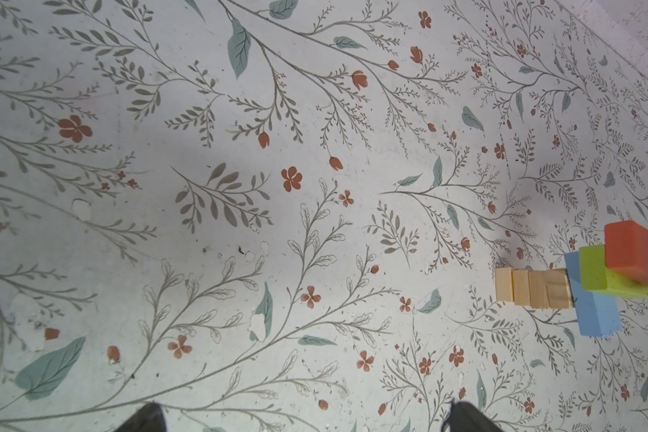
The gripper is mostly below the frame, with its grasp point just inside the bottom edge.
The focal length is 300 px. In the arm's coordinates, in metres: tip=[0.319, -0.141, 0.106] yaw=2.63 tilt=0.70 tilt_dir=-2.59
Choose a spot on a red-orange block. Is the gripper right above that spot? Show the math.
Red-orange block: at (638, 254)
Going straight down, the gripper lands at: (245, 357)
Error right in the picture ≈ 0.231 m
Error up in the picture ≈ 0.059 m
Picture right, in the arm's axes = (cos(yaw), sin(yaw)) = (cos(2.63), sin(2.63)) = (-0.872, 0.490)
Picture up, in the arm's axes = (-sin(yaw), cos(yaw)) = (-0.490, -0.872)
Move = error right × picture right + error up × picture up = 0.231 × (-0.872, 0.490) + 0.059 × (-0.490, -0.872) = (-0.230, 0.062) m
New position = tip + move = (0.319, -0.141) + (-0.230, 0.062) = (0.089, -0.079) m
Distance to move = √((-0.230)² + 0.062²) = 0.238 m
Lined up (within 0.02 m)? 0.238 ≥ 0.02, so no
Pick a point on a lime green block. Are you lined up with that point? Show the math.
Lime green block: at (600, 280)
Going straight down, the gripper lands at: (245, 357)
Error right in the picture ≈ 0.228 m
Error up in the picture ≈ 0.043 m
Picture right, in the arm's axes = (cos(yaw), sin(yaw)) = (cos(2.63), sin(2.63)) = (-0.872, 0.490)
Picture up, in the arm's axes = (-sin(yaw), cos(yaw)) = (-0.490, -0.872)
Move = error right × picture right + error up × picture up = 0.228 × (-0.872, 0.490) + 0.043 × (-0.490, -0.872) = (-0.220, 0.074) m
New position = tip + move = (0.319, -0.141) + (-0.220, 0.074) = (0.099, -0.067) m
Distance to move = √((-0.220)² + 0.074²) = 0.232 m
Lined up (within 0.02 m)? 0.232 ≥ 0.02, so no
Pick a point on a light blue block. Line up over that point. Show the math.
Light blue block: at (597, 310)
Going straight down, the gripper lands at: (245, 357)
Error right in the picture ≈ 0.243 m
Error up in the picture ≈ 0.023 m
Picture right, in the arm's axes = (cos(yaw), sin(yaw)) = (cos(2.63), sin(2.63)) = (-0.872, 0.490)
Picture up, in the arm's axes = (-sin(yaw), cos(yaw)) = (-0.490, -0.872)
Move = error right × picture right + error up × picture up = 0.243 × (-0.872, 0.490) + 0.023 × (-0.490, -0.872) = (-0.223, 0.099) m
New position = tip + move = (0.319, -0.141) + (-0.223, 0.099) = (0.096, -0.042) m
Distance to move = √((-0.223)² + 0.099²) = 0.244 m
Already lined up (within 0.02 m)? 0.244 ≥ 0.02, so no
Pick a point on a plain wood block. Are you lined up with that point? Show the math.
Plain wood block: at (501, 272)
Going straight down, the gripper lands at: (245, 357)
Error right in the picture ≈ 0.239 m
Error up in the picture ≈ 0.053 m
Picture right, in the arm's axes = (cos(yaw), sin(yaw)) = (cos(2.63), sin(2.63)) = (-0.872, 0.490)
Picture up, in the arm's axes = (-sin(yaw), cos(yaw)) = (-0.490, -0.872)
Move = error right × picture right + error up × picture up = 0.239 × (-0.872, 0.490) + 0.053 × (-0.490, -0.872) = (-0.234, 0.071) m
New position = tip + move = (0.319, -0.141) + (-0.234, 0.071) = (0.085, -0.070) m
Distance to move = √((-0.234)² + 0.071²) = 0.245 m
Lined up (within 0.02 m)? 0.245 ≥ 0.02, so no
